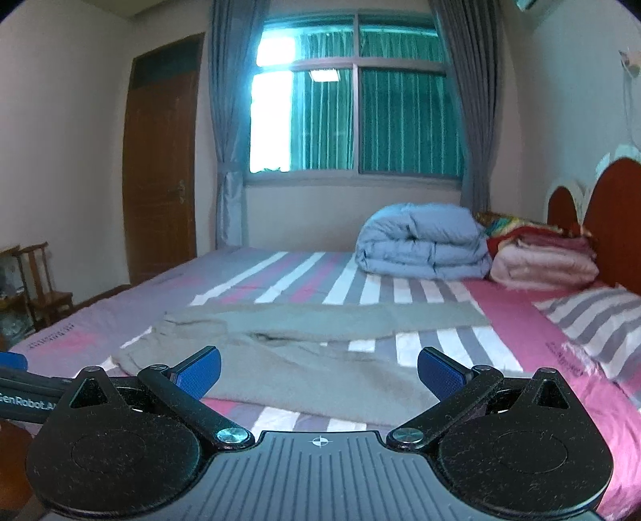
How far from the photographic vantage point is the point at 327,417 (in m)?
0.426

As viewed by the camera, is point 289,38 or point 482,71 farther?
point 289,38

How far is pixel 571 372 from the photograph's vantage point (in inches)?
17.70

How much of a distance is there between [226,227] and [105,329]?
1.471 metres

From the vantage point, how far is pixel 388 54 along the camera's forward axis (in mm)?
1723

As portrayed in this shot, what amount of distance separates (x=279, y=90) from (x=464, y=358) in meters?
2.238

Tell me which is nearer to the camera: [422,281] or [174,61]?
[422,281]

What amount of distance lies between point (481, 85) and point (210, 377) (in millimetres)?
2246

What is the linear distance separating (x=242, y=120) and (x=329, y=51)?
2.887 ft

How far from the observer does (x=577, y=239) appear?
0.905m

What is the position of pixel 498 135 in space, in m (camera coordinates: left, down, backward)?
(-1.235, -1.011, -1.633)

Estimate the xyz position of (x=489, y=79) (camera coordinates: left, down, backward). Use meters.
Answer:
(-1.161, -1.393, -1.473)

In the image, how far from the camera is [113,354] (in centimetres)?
53.0

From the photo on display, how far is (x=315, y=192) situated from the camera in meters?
2.002

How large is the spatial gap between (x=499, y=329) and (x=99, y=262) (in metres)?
3.017

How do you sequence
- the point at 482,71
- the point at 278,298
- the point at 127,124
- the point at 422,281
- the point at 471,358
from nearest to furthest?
the point at 471,358 → the point at 278,298 → the point at 422,281 → the point at 482,71 → the point at 127,124

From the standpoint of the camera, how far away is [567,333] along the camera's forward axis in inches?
24.41

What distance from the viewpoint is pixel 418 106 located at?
1816 mm

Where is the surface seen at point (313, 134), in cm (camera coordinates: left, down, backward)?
(5.9, -107.7, -201.4)

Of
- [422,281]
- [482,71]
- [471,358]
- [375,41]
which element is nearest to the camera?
[471,358]

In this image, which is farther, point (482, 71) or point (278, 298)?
point (482, 71)

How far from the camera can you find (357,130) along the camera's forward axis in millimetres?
1927

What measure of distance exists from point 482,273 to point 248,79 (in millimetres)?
2004
